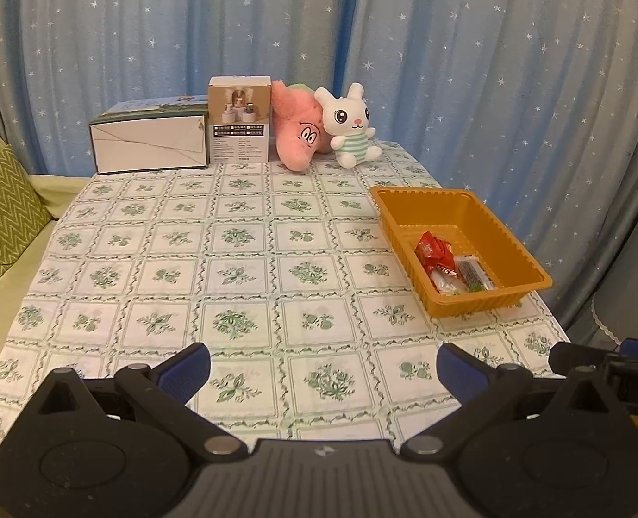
Input: Now find how far point (548,514) is from point (575,308).
A) 83.3 cm
B) 44.3 cm
C) 156.5 cm
Output: C)
Input: What's the depth to point (450,249)?
A) 87.5 cm
B) 51.5 cm
Output: B)
Input: Does point (100,319) or point (575,308) sit farther from the camera?
A) point (575,308)
B) point (100,319)
Output: A)
Input: Compute the depth of point (328,173) in camera coordinates.
A) 250.4 cm
B) 166.1 cm
C) 110.2 cm
D) 73.1 cm
Output: D)
